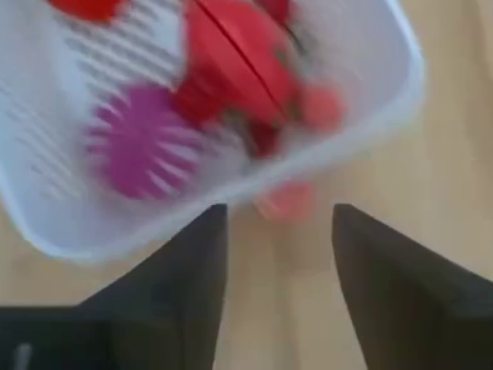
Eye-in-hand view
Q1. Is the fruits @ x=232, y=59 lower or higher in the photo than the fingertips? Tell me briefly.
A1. In the photo, the fruits @ x=232, y=59 appears higher than the fingertips.

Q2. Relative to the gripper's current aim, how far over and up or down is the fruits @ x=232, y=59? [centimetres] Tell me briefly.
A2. Slide 1.7 centimeters left and 2.9 centimeters up.

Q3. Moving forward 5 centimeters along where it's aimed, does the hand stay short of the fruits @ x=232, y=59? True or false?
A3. true

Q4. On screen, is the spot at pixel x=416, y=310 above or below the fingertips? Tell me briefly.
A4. The spot at pixel x=416, y=310 appears below the fingertips in the frame.

